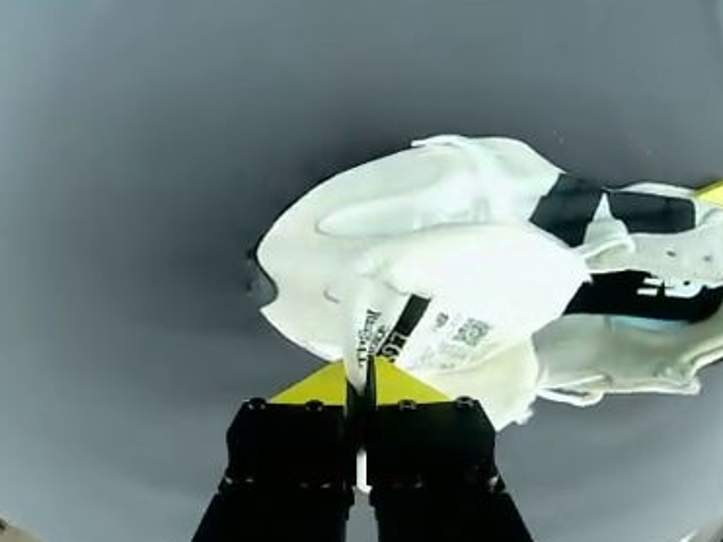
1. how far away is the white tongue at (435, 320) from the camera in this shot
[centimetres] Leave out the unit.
12.3
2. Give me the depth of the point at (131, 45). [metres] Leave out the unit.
0.176
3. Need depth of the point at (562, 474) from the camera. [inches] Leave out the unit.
10.7
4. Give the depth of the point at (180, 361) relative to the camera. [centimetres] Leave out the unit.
23.1
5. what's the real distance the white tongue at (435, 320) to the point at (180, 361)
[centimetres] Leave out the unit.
17.5
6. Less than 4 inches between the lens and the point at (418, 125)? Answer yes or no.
No
